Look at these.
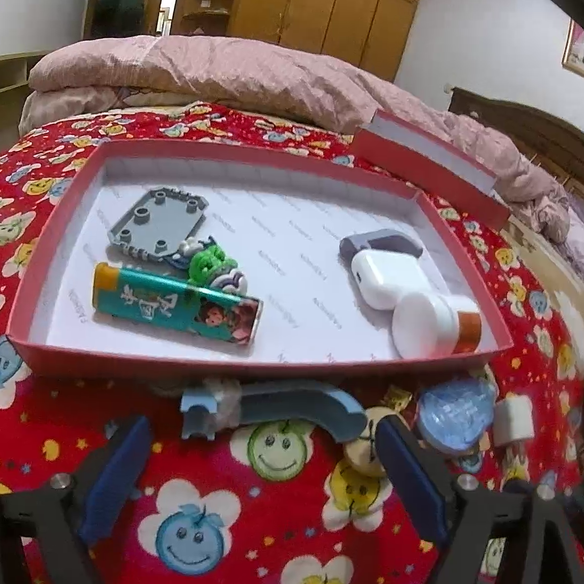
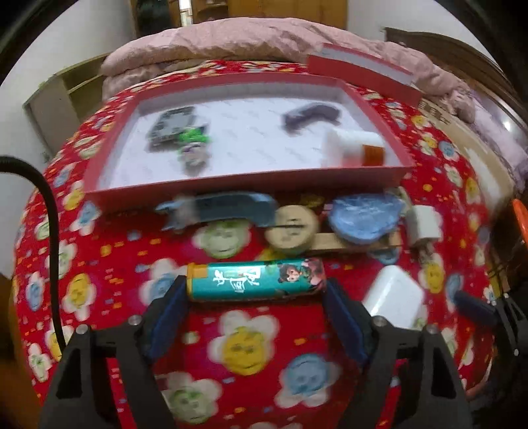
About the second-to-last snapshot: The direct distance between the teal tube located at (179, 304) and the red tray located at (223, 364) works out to 4.2 cm.
